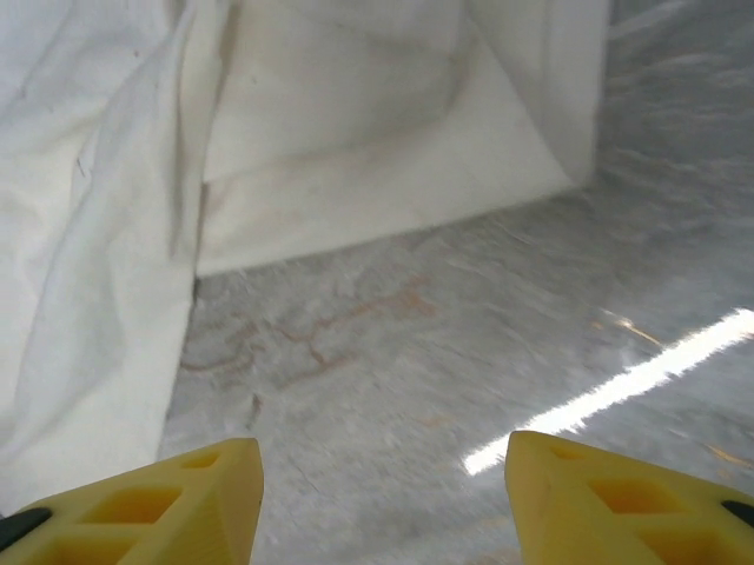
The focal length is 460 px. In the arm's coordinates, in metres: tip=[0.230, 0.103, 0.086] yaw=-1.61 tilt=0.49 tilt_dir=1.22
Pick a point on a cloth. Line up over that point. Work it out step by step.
Cloth: at (289, 88)
Spot straight below the gripper: (479, 329)
Error right in the picture ≈ -0.066 m
Error up in the picture ≈ 0.079 m
Picture right, in the arm's axes = (cos(yaw), sin(yaw)) = (cos(-1.61), sin(-1.61)) = (-0.039, -0.999)
Picture up, in the arm's axes = (-sin(yaw), cos(yaw)) = (0.999, -0.039)
Move = error right × picture right + error up × picture up = -0.066 × (-0.039, -0.999) + 0.079 × (0.999, -0.039) = (0.081, 0.063) m
New position = tip + move = (0.230, 0.103) + (0.081, 0.063) = (0.311, 0.166) m
Length of the move = √(0.081² + 0.063²) = 0.103 m
Lined up before moving (within 0.02 m)? 0.103 ≥ 0.02, so no
